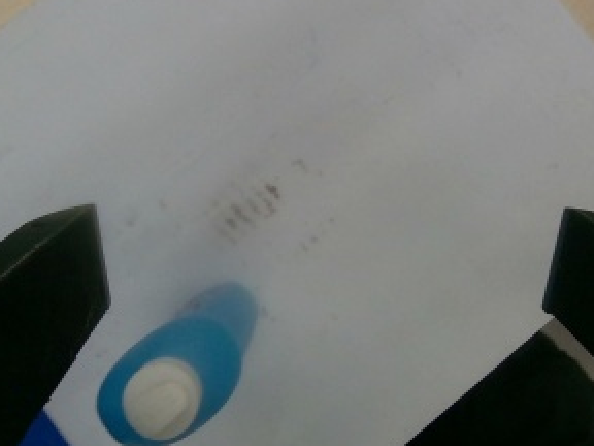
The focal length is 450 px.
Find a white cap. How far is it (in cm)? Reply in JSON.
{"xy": [163, 389], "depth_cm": 18.6}
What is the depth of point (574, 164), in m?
0.393
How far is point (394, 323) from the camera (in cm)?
38.1
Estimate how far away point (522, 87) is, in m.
0.396
